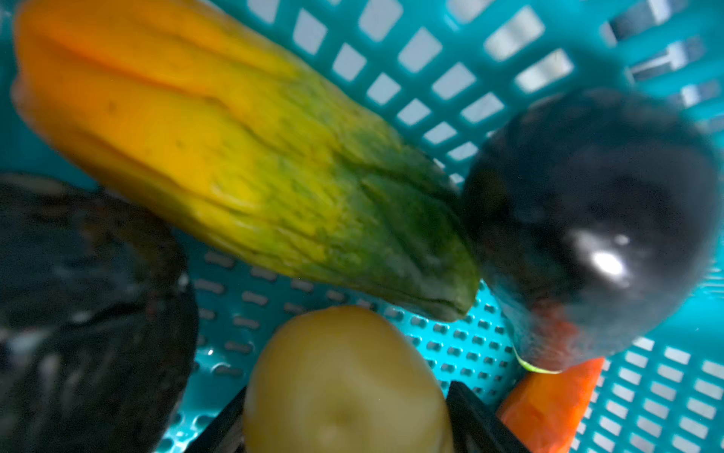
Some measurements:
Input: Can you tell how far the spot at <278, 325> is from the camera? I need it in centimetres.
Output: 10 centimetres
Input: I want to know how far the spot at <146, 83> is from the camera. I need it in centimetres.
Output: 4 centimetres
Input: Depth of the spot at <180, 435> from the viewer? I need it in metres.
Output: 0.09 metres
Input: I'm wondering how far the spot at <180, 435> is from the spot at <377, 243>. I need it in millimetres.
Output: 97 millimetres
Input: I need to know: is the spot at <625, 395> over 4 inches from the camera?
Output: yes
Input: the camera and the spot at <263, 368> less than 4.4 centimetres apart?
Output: no
